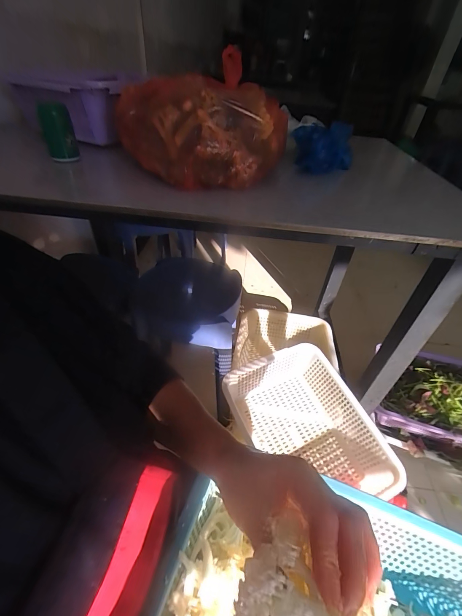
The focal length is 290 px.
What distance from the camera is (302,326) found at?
1.139m

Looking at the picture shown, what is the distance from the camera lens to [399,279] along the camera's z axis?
1519 millimetres

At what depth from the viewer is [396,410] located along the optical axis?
78.1cm

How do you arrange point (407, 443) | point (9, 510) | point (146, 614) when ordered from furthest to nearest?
1. point (407, 443)
2. point (146, 614)
3. point (9, 510)

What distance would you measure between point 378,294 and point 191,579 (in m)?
1.611

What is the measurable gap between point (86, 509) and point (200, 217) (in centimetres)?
33.7

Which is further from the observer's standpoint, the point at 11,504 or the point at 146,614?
the point at 146,614

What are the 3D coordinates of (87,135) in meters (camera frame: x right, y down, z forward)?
(-0.281, -0.338, 0.569)

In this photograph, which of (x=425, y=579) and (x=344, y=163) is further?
(x=344, y=163)

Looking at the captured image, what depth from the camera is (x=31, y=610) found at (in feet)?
0.540

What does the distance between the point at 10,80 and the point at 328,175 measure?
675 mm

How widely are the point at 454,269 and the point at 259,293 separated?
1.000m

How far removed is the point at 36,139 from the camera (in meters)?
0.638

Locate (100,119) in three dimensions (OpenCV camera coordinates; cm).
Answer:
(-24.8, -35.9, 55.4)

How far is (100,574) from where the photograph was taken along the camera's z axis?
0.666ft

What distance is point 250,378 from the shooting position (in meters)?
0.791

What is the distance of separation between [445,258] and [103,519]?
0.578 m

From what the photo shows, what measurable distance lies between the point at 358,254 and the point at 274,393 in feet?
3.423

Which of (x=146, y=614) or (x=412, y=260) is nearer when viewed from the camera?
(x=146, y=614)

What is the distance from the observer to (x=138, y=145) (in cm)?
44.0

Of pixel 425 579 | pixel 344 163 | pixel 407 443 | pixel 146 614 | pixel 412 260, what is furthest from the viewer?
pixel 412 260

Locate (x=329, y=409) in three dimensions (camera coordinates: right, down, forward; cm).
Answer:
(27.1, 28.1, 80.3)

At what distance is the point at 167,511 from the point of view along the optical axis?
25.9 cm
